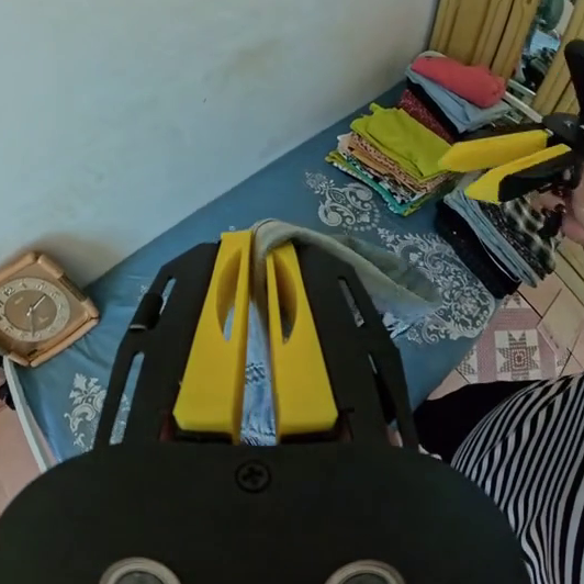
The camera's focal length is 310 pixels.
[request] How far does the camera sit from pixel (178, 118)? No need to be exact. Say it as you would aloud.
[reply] sixty-nine centimetres
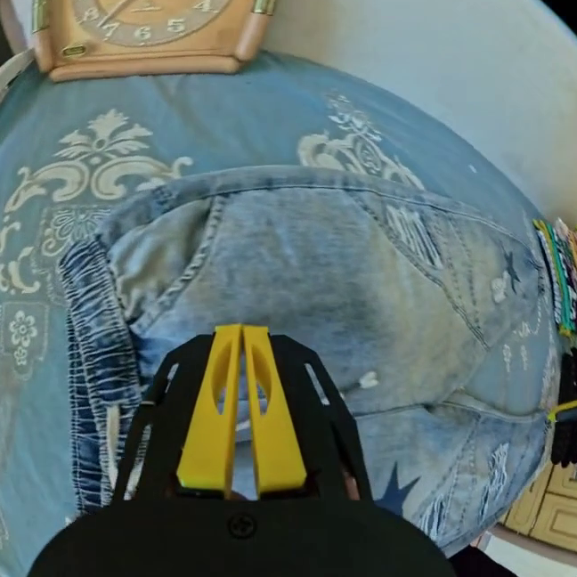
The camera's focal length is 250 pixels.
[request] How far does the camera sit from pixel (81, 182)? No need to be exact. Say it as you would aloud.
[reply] twenty centimetres
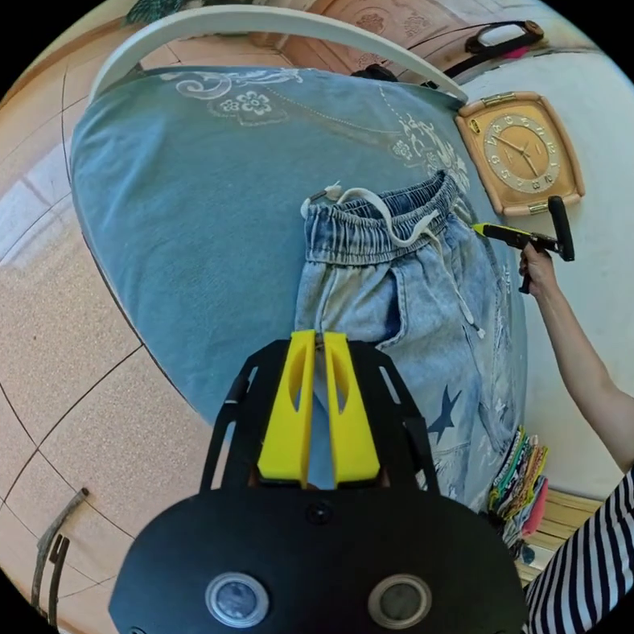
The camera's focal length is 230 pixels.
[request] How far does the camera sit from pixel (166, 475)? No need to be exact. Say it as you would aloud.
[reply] forty-seven centimetres
